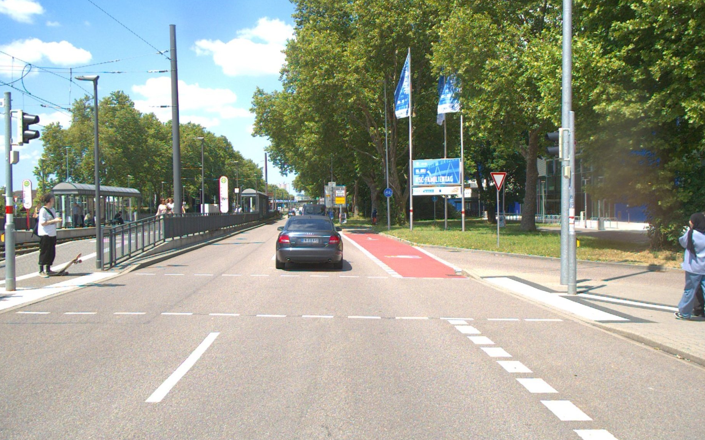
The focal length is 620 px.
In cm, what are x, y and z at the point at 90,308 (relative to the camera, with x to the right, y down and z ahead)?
(-410, 131, 978)

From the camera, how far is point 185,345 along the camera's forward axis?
707 centimetres

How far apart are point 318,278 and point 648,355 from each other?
8609mm

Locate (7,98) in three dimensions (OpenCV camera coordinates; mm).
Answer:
(-6328, -2127, 11470)

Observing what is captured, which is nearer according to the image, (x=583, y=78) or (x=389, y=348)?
(x=389, y=348)

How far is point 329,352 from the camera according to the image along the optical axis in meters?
6.97

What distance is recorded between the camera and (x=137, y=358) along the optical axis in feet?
21.1

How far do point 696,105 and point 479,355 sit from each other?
51.0ft

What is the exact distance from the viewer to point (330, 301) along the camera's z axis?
34.9 ft

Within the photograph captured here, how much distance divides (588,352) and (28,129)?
10238 mm

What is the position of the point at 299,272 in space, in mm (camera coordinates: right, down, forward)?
(-1352, 1272, 15900)

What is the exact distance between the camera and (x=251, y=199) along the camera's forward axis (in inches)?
2569

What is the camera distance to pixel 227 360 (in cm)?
640

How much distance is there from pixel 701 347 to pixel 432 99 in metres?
39.9

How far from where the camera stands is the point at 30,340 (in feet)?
23.7

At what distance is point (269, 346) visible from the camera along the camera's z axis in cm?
704

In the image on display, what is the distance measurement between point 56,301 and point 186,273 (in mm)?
4891

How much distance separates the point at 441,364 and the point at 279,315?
336 cm

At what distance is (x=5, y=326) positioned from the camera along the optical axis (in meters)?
8.22

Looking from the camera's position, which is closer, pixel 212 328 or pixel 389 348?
pixel 389 348

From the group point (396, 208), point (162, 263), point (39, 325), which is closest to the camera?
point (39, 325)

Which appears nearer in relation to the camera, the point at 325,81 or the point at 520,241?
the point at 520,241

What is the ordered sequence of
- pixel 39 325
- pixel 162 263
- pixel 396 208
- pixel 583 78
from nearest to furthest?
1. pixel 39 325
2. pixel 162 263
3. pixel 583 78
4. pixel 396 208
